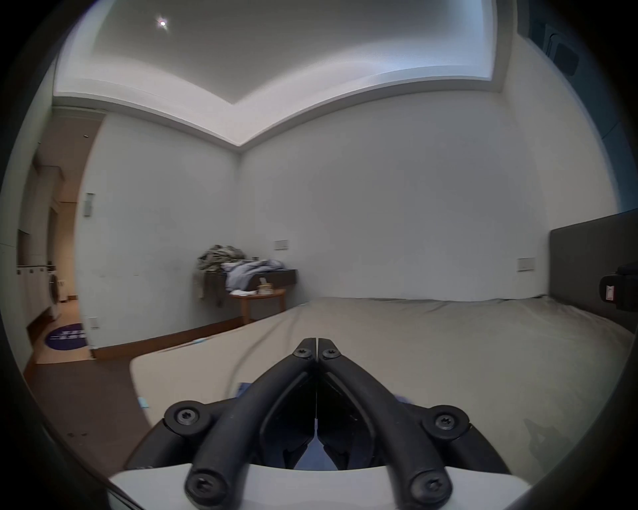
Could you estimate how far the surface at (x=342, y=172) is from the camera, in centimeters? Number only.
155

What's the camera's distance to the surface at (x=190, y=179), in centimeters? Number only.
168

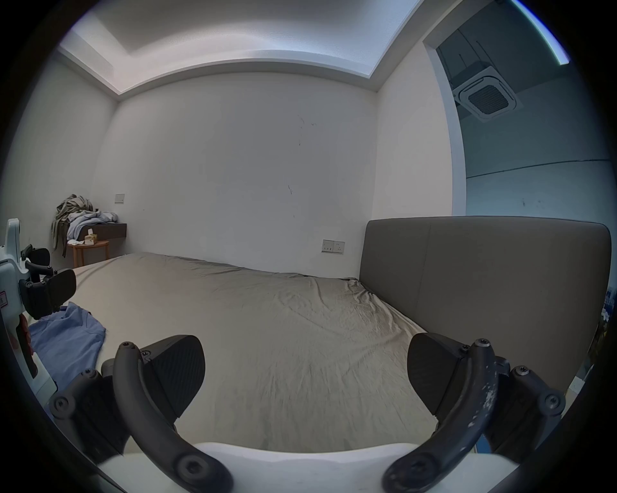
Could you estimate how far the surface at (x=205, y=389) is from the camera, in centimeters? Number only.
28

What's the camera's distance to the surface at (x=457, y=246), in centimeters? Number only.
51

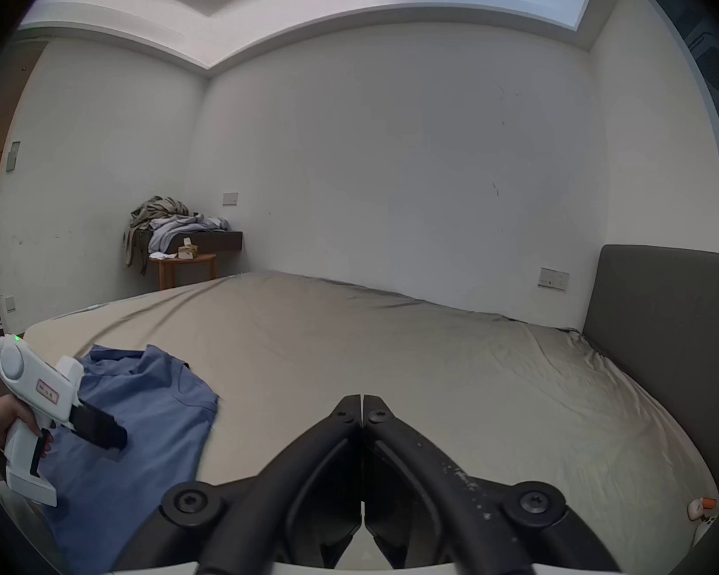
Could you estimate how far the surface at (x=452, y=173) is from the camera, in centimeters? Number only.
113

What's the camera's distance to the surface at (x=280, y=286), in centimeters? Number only.
125

